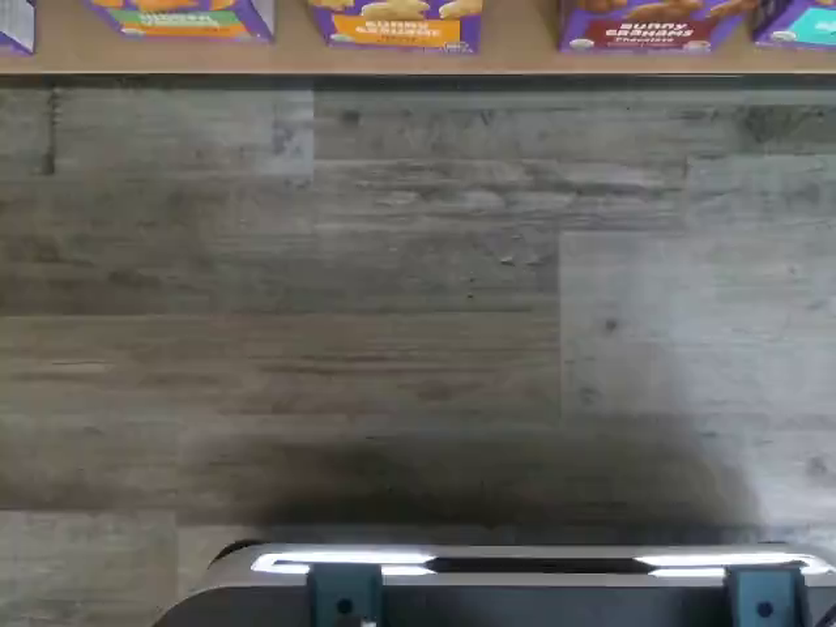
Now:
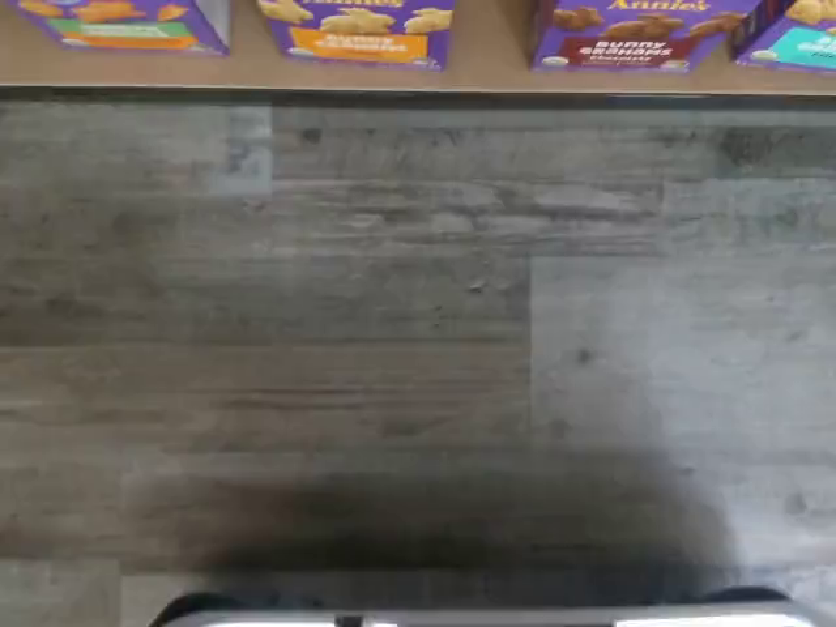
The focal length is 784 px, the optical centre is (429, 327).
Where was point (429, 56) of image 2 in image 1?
[461, 41]
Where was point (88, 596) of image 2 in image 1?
[147, 546]
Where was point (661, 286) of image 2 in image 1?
[685, 258]
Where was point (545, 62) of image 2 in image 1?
[572, 44]
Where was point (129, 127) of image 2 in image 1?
[183, 111]
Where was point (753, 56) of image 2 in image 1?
[773, 36]
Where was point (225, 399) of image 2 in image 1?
[272, 365]
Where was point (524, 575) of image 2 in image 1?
[552, 532]
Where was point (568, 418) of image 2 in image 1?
[595, 384]
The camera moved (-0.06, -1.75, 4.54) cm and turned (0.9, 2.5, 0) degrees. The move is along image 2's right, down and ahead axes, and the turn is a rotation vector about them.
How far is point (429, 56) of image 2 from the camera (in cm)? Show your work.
Match in image 1: (461, 41)
Lens distortion: small
Without the rotation = (461, 41) rotated by (-0.9, -2.5, 0) degrees = (427, 55)
Shift in x = 427 - 429 = -2 px, too small to triangulate
Depth: about 64.5 cm
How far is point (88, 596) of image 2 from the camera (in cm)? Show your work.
Match in image 1: (147, 546)
Lens distortion: small
Without the rotation = (147, 546) rotated by (-0.9, -2.5, 0) degrees = (106, 563)
Shift in y = 563 - 596 = -33 px
Pixels from centre = 563 - 327 = 236 px
Depth = (focal length * move down - pixels from centre * move ahead) / shift = (784 * (-1.75) - 236 * 4.54) / (-33) = (-1372 - 1071.44) / (-33) = -2443.44 / (-33) = 74.0 cm
